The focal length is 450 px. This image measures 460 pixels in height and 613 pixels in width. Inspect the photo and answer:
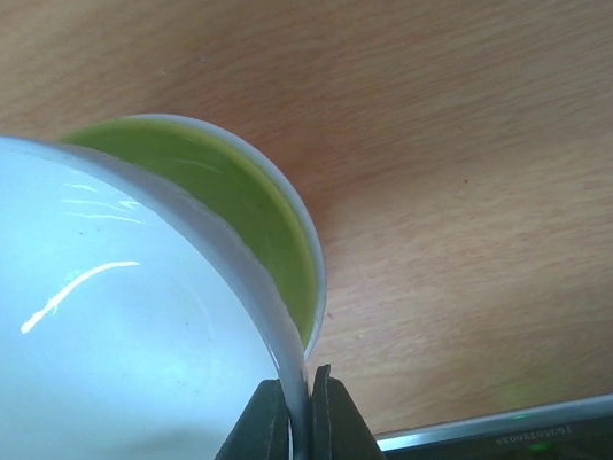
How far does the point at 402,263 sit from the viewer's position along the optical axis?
0.674 ft

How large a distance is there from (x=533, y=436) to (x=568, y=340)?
1.89 inches

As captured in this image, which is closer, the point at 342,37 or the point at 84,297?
the point at 84,297

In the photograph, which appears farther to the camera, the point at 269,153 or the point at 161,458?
the point at 269,153

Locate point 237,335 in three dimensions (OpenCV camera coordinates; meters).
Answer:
(-0.019, 0.029, 0.124)

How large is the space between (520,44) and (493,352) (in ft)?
0.44

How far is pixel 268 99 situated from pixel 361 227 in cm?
7.0

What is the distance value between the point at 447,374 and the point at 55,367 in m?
0.17

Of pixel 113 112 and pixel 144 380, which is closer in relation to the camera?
pixel 144 380

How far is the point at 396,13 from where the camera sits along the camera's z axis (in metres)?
0.19

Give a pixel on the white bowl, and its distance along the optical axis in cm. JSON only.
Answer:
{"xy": [82, 340], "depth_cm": 13.2}

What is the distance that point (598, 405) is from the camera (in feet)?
0.68

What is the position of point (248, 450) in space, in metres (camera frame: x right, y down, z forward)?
(-0.008, 0.031, 0.061)

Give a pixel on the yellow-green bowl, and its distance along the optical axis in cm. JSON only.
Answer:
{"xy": [231, 203], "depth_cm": 13.8}

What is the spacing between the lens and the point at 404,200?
200mm

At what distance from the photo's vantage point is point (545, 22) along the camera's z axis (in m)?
0.18

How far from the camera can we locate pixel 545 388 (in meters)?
0.21

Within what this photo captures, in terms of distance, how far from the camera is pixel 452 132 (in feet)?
0.63

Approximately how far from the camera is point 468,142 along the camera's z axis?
7.61 inches
